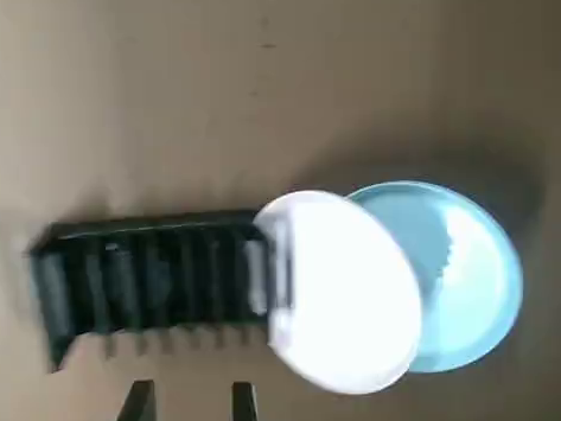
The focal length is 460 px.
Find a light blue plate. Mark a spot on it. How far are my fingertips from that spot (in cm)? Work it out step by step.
Where the fingertips would meet: at (195, 403), depth ~ 15.6 cm
Light blue plate: at (463, 257), depth ~ 44.6 cm
Ahead = object depth - fingertip depth = 44.6 - 15.6 = 29.0 cm
Right of the fingertips ~ 24.5 cm
Down from the fingertips ~ -4.0 cm
Straight-line distance = sqrt(ahead**2 + right**2 + down**2) = sqrt(29.0**2 + 24.5**2 + (-4.0)**2) = 38.2 cm
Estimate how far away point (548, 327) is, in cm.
54.0
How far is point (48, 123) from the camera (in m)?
0.44
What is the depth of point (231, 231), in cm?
43.7
